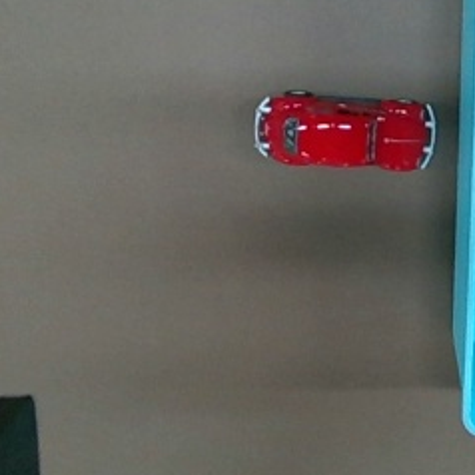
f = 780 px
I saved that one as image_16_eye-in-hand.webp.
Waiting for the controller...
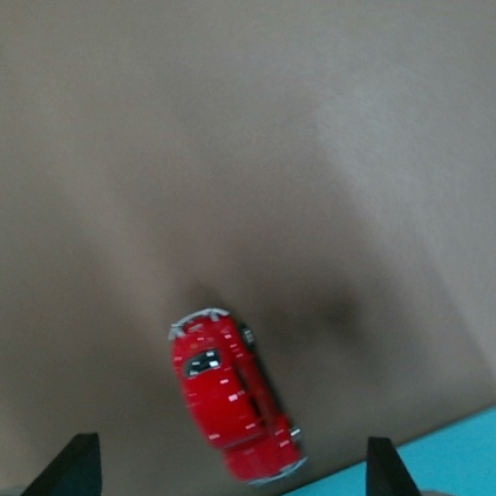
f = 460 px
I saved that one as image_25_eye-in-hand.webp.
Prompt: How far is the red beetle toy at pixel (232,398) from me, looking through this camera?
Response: 24.4 centimeters.

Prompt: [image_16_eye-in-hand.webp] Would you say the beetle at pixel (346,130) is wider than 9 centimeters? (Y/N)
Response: N.

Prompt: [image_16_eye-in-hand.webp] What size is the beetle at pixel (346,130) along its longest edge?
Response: 11.4 centimeters.

